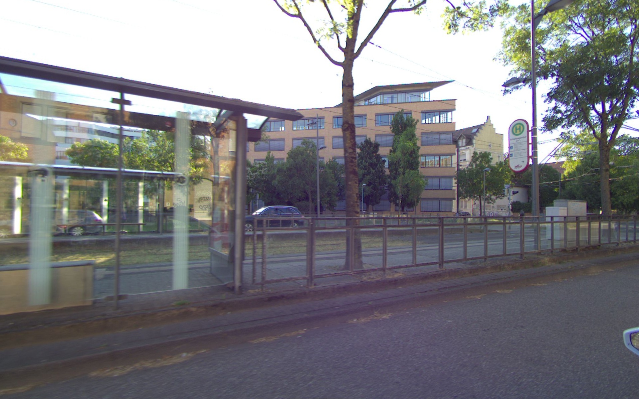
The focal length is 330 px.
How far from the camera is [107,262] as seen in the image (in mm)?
8040

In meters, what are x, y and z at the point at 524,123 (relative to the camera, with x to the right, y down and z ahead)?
(5.41, -2.02, 8.75)

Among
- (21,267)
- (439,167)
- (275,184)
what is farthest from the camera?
(439,167)

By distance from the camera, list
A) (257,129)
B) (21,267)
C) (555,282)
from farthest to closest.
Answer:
(21,267) > (555,282) > (257,129)

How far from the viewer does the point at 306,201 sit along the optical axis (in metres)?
39.4

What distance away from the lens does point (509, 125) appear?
9.09 metres

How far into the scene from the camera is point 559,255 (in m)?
8.34

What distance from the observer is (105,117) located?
15.6 ft

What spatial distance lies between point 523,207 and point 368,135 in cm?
3816

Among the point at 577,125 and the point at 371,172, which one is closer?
the point at 577,125

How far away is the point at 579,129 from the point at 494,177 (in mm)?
31918

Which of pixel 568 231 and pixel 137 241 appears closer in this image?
pixel 568 231

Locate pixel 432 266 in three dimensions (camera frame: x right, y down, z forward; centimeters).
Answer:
(210, 119, 625)

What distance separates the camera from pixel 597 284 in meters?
6.52

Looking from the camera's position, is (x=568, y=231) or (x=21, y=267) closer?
(x=21, y=267)

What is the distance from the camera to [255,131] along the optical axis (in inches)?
235

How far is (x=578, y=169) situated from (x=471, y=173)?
3113 centimetres

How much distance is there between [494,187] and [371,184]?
619 inches

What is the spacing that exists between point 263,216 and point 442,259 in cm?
375

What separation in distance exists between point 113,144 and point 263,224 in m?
1.95

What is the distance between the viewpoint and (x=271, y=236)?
1443 cm

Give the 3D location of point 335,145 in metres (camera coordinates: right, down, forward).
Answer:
(2.46, -9.53, 57.91)

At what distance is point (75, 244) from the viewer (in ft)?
35.5
